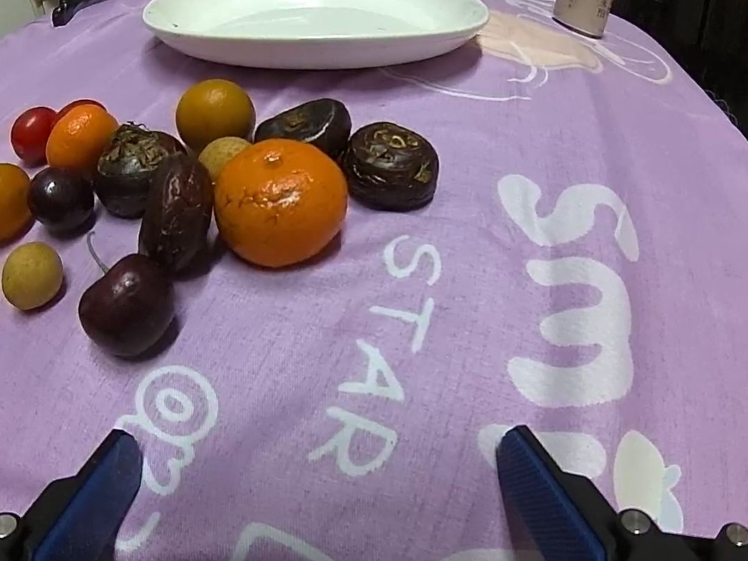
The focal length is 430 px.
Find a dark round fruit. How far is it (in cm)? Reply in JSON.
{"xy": [62, 199], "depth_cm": 14.3}
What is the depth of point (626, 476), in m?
0.097
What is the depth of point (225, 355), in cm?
12.8
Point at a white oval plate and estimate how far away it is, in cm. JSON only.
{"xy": [279, 13], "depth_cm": 29.7}
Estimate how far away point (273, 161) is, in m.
0.129
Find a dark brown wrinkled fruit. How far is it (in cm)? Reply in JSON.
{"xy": [391, 168], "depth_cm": 15.1}
